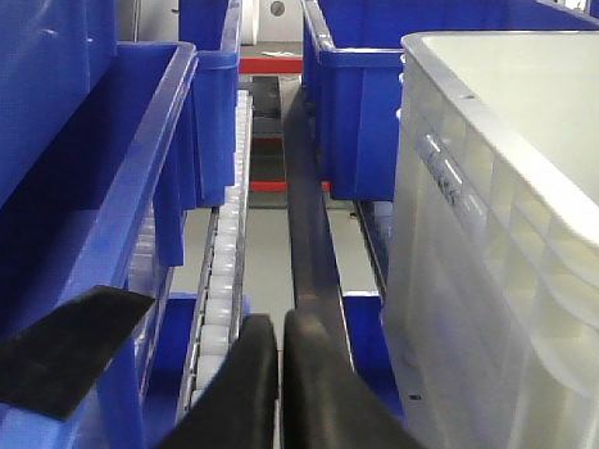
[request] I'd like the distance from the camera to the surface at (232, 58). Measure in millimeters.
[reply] 599 mm
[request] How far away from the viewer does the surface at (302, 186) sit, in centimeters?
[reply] 70.1 cm
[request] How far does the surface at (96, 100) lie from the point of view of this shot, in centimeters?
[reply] 58.0 cm
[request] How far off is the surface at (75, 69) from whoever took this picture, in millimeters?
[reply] 431 mm
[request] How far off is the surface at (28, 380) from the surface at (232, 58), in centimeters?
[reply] 45.2 cm
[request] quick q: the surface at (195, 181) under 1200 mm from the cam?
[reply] yes
